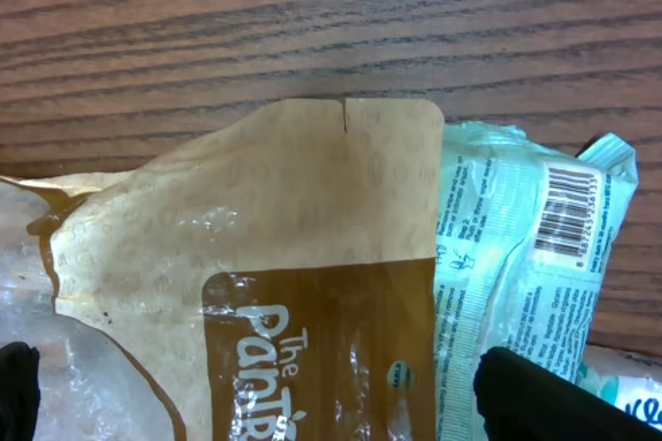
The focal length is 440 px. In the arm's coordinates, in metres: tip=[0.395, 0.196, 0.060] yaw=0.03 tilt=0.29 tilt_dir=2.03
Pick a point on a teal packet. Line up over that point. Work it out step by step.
Teal packet: at (534, 202)
Spot straight below the gripper: (278, 329)
Offset right in the picture ≈ 0.069 m
Offset up in the picture ≈ 0.032 m
Picture right, in the arm's axes = (cos(yaw), sin(yaw)) = (cos(0.03), sin(0.03)) = (1.000, 0.030)
Picture up, in the arm's axes = (-sin(yaw), cos(yaw)) = (-0.030, 1.000)
Move = offset right * picture right + offset up * picture up = 0.069 * (1.000, 0.030) + 0.032 * (-0.030, 1.000) = (0.068, 0.034) m
Target = tip + move = (0.395, 0.196) + (0.068, 0.034) = (0.463, 0.230) m
Distance to move = sqrt(0.068^2 + 0.034^2) = 0.076 m
Lined up before the move (within 0.02 m)? 0.076 >= 0.02, so no
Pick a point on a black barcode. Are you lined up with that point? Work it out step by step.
Black barcode: at (564, 223)
Spot straight below the gripper: (278, 329)
Offset right in the picture ≈ 0.077 m
Offset up in the picture ≈ 0.027 m
Picture right, in the arm's axes = (cos(yaw), sin(yaw)) = (cos(0.03), sin(0.03)) = (1.000, 0.030)
Picture up, in the arm's axes = (-sin(yaw), cos(yaw)) = (-0.030, 1.000)
Move = offset right * picture right + offset up * picture up = 0.077 * (1.000, 0.030) + 0.027 * (-0.030, 1.000) = (0.076, 0.029) m
Target = tip + move = (0.395, 0.196) + (0.076, 0.029) = (0.471, 0.225) m
Distance to move = sqrt(0.076^2 + 0.029^2) = 0.081 m
Lined up (within 0.02 m)? 0.081 >= 0.02, so no
